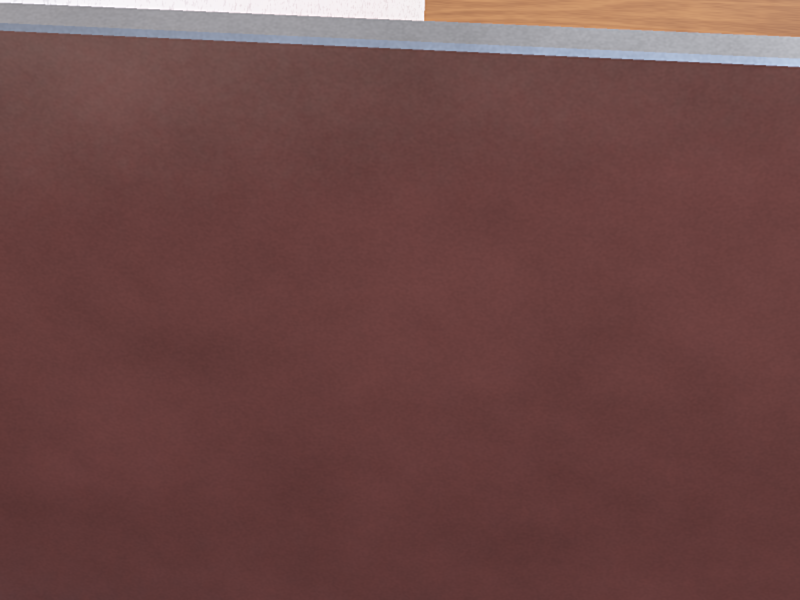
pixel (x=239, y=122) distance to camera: 14 inches
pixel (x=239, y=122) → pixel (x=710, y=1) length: 99 inches
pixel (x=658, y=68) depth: 13 inches
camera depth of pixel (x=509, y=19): 112 inches
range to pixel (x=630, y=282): 15 inches
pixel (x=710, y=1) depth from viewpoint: 109 inches
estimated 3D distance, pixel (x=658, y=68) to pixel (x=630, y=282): 2 inches
